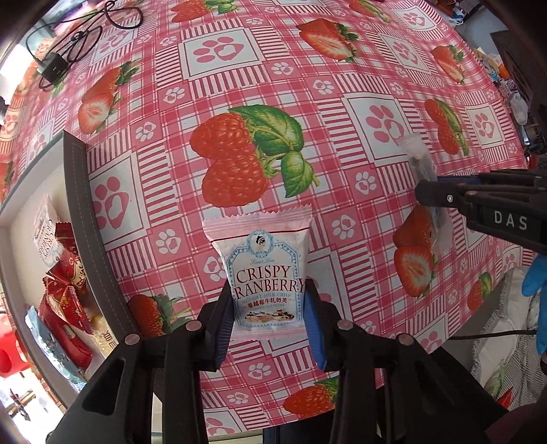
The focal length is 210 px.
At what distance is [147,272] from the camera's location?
0.449 feet

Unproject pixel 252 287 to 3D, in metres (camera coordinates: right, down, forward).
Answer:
(-0.008, 0.028, 0.105)

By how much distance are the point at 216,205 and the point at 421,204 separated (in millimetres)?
157

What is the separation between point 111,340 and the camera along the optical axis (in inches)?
4.62

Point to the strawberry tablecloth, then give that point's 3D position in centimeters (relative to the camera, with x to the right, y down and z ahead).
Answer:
(307,102), at (3.2, -10.7, 14.7)

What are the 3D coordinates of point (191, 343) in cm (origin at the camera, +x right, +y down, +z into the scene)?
(-2.9, 4.2, 6.8)

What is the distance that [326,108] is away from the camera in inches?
5.81

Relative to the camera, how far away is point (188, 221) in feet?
0.46

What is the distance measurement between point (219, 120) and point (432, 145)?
212mm

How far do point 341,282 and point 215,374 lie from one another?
12.6 cm

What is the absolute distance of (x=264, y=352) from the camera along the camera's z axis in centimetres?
14.5

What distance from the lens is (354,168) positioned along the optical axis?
0.489 ft

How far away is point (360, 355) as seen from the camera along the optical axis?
0.06 m

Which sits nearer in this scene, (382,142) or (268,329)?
(268,329)

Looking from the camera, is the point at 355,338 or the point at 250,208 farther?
the point at 250,208

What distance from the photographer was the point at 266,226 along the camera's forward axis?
10.6 cm

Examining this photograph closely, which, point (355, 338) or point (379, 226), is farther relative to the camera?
point (379, 226)

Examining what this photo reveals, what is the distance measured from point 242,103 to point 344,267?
0.15 meters

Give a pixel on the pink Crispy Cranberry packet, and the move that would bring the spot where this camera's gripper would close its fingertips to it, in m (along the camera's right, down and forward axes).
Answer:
(263, 269), offset (-0.003, -0.016, -0.026)
